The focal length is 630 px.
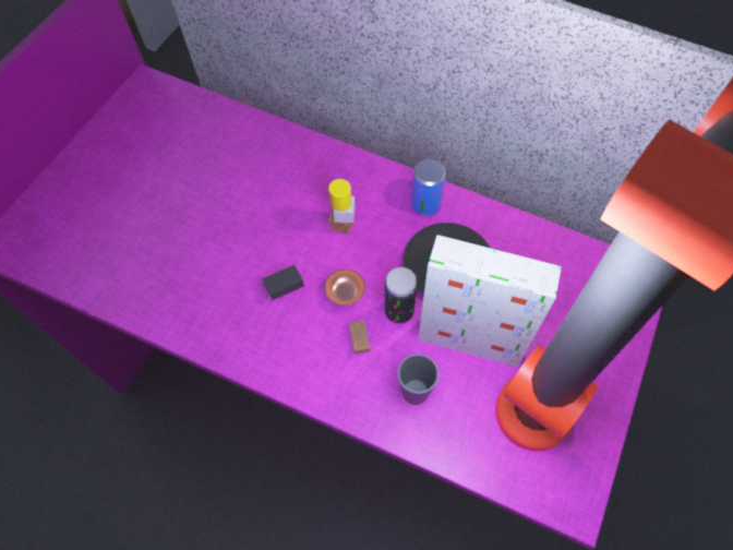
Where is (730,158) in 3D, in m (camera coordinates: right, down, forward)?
(0.312, -0.100, 0.521)

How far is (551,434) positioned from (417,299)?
37.1 centimetres

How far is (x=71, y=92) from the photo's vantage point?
4.727 feet

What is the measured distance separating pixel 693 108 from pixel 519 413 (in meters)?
0.675

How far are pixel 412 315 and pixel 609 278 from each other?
0.630 m

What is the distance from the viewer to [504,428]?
112.8cm

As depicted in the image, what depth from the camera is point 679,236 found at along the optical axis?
20.61 inches

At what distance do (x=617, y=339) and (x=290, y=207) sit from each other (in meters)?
0.839

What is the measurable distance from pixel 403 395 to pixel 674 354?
141.6 centimetres

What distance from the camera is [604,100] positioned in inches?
49.79

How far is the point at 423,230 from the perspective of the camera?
1.347 meters

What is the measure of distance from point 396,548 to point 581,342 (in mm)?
1351

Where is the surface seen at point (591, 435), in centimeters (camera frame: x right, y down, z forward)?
(41.8, 29.9, 114.8)

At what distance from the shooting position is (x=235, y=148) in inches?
58.19

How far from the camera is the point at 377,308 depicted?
1.281m

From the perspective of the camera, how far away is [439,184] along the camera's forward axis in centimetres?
128.4

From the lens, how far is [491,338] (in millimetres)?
1137

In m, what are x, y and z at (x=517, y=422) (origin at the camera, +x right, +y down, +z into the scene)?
(0.274, 0.268, 1.128)
